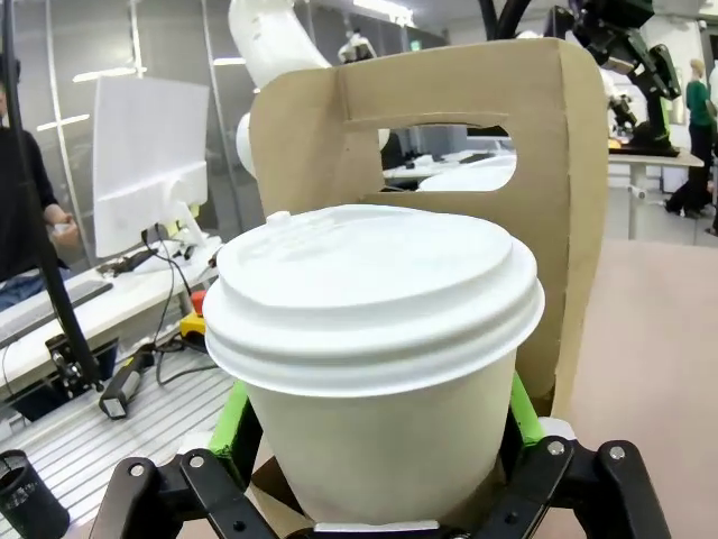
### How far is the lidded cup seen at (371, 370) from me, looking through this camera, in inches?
Somewhere near 2.8in.

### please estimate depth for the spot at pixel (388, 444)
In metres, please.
0.080m from the camera.

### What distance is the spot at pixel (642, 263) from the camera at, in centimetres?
Approximately 46.4cm.

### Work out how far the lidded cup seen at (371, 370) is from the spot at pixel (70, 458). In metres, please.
Roughly 0.650m in a straight line.

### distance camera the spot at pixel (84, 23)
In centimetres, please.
It's about 205.6cm away.

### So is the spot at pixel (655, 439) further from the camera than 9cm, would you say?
Yep.

